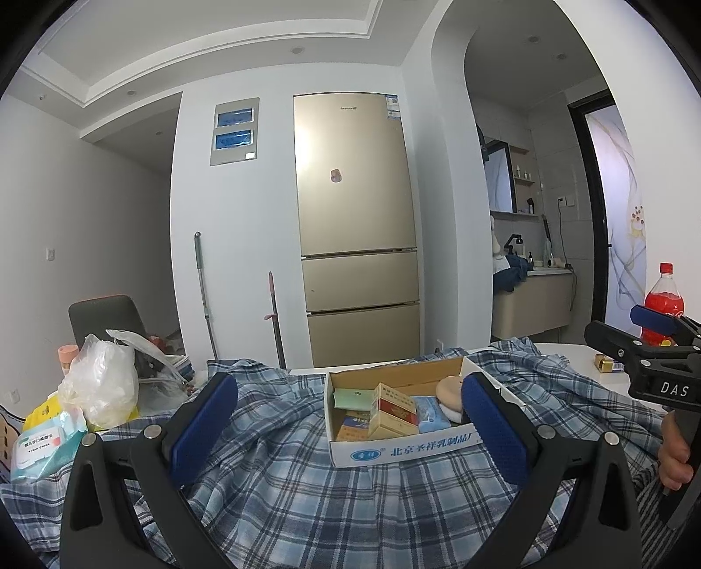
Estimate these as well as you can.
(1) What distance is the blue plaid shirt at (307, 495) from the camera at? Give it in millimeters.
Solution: About 212 millimeters.
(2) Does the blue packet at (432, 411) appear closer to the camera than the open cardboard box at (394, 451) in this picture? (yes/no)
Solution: no
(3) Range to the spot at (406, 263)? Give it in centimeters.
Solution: 120.3 centimeters or so.
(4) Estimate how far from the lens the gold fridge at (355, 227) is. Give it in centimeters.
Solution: The depth is 115.2 centimeters.
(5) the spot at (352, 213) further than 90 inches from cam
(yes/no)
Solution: no
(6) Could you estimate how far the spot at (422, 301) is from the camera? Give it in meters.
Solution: I'd estimate 1.803 meters.
